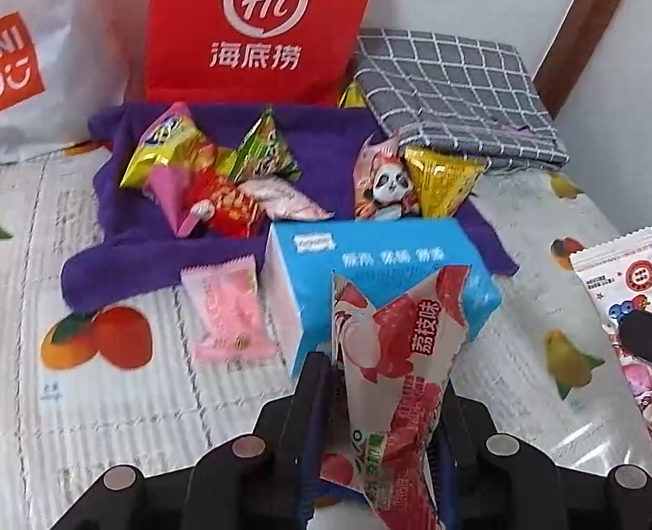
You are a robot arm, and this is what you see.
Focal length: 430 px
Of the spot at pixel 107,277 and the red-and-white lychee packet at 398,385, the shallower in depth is the red-and-white lychee packet at 398,385.
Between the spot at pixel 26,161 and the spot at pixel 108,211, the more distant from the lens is the spot at pixel 26,161.
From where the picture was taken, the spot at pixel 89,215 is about 32.8 centimeters away.
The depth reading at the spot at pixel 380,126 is 47.6 centimeters.
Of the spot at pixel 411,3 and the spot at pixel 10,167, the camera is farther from the spot at pixel 411,3.
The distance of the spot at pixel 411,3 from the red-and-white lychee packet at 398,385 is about 60.5 centimeters.
